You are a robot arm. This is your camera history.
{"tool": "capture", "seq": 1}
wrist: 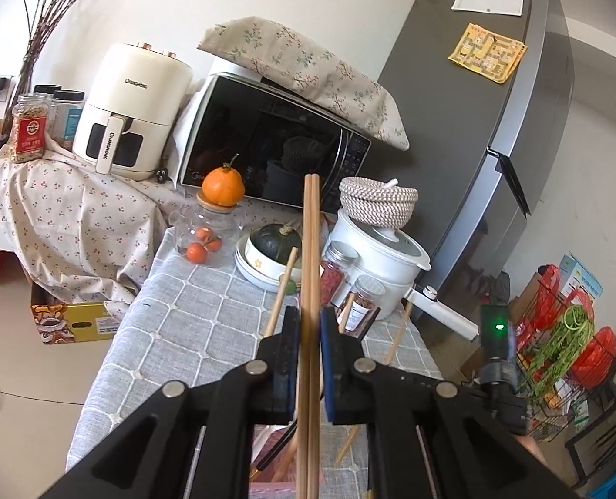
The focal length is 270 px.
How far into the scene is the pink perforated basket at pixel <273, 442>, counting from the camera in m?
0.204m.
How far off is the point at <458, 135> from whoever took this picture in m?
0.643m.
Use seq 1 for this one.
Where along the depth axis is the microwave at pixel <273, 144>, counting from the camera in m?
0.563m.
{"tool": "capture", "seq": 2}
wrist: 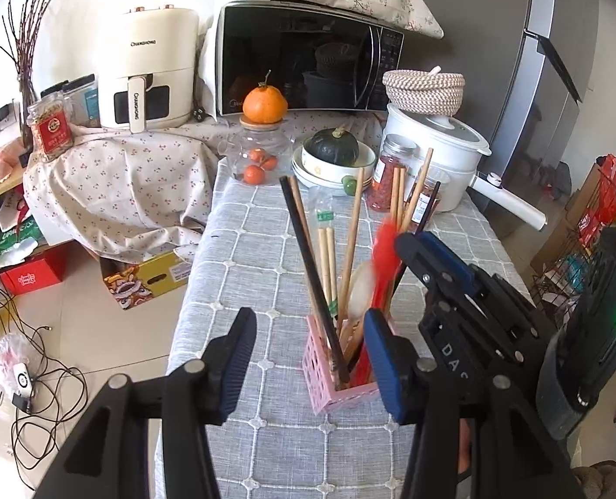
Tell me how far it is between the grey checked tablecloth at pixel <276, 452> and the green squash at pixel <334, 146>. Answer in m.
0.486m.
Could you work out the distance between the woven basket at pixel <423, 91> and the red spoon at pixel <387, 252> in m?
0.404m.
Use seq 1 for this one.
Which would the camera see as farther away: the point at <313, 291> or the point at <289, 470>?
The point at <289, 470>.
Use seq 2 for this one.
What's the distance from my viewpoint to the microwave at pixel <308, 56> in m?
0.465m.
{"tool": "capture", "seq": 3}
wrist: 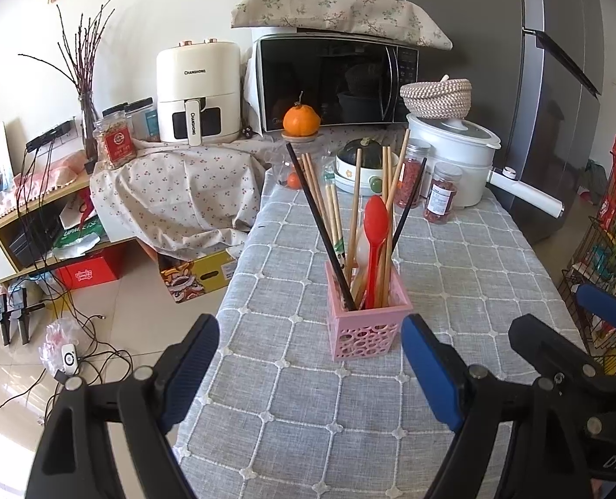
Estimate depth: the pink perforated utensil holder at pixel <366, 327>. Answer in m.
0.255m.
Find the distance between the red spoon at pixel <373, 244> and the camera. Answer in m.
0.243m.
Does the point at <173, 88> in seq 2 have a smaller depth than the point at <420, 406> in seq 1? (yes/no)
No.
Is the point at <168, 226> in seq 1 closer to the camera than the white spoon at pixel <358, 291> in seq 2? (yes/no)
No.
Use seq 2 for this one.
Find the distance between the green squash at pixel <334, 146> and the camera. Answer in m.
0.479m.
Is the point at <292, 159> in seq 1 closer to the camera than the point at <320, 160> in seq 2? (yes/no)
No.
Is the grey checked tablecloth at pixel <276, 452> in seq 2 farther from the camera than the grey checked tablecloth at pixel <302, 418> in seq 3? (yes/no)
No.
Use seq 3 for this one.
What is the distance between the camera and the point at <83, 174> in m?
0.573m.
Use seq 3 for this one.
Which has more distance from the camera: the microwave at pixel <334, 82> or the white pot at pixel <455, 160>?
The microwave.
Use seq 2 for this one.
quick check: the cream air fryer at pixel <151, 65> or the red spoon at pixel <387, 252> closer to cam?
The red spoon.
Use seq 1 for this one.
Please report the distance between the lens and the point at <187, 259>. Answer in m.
0.491m.
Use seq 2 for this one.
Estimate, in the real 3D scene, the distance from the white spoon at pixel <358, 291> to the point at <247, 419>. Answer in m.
0.174m.
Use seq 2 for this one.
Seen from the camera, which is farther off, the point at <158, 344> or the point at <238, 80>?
The point at <158, 344>.
